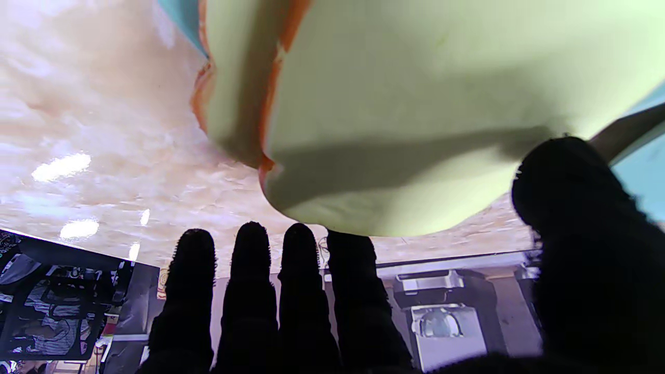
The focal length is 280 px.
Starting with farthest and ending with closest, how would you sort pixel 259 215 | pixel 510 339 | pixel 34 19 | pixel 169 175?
pixel 510 339
pixel 259 215
pixel 169 175
pixel 34 19

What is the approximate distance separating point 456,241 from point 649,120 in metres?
0.209

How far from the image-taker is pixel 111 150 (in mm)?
172

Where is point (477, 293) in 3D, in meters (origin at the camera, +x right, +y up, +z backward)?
(0.188, -0.129, -0.336)

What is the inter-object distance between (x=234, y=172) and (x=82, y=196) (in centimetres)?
14.4

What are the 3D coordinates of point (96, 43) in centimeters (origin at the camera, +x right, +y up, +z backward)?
(-8.6, 5.4, -10.8)

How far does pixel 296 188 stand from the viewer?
101mm

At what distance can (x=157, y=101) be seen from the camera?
5.28 inches

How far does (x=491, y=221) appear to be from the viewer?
0.839 feet

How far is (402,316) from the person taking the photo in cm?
35.5

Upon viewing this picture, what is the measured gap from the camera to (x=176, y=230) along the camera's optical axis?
0.968 feet

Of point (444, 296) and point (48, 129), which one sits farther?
point (444, 296)

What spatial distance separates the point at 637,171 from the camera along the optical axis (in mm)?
148

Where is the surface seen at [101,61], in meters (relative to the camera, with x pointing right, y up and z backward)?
(-0.090, 0.051, -0.115)

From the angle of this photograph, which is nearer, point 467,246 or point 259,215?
point 259,215

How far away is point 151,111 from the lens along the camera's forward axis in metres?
0.142

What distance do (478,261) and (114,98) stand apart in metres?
0.386

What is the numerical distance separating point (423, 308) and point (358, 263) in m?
0.293

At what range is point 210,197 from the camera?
0.223 m

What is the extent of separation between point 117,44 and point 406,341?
385 mm

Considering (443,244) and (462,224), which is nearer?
(462,224)

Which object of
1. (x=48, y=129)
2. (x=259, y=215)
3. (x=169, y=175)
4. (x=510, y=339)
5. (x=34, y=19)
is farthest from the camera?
(x=510, y=339)

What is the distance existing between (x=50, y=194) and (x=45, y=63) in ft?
0.540
